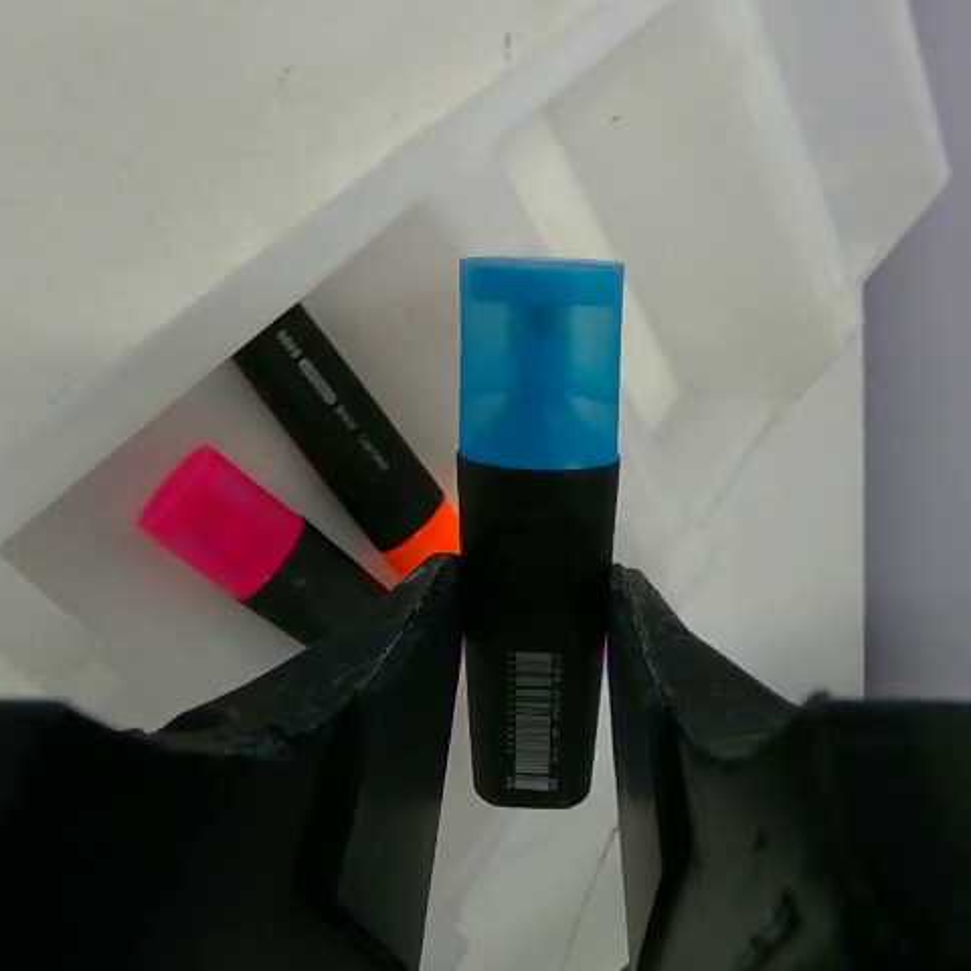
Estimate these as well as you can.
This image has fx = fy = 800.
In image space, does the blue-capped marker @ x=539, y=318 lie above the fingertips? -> Yes
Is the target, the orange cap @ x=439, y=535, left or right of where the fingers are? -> Left
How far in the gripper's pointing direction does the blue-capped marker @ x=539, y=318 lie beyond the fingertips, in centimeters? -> 1.5 centimeters
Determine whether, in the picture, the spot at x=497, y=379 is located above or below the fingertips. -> Above
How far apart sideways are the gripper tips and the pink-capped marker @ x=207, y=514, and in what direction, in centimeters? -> Left: 8.1 centimeters
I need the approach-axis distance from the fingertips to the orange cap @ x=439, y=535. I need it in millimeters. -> 59 millimeters
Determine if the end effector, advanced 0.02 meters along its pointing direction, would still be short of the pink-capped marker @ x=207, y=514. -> Yes
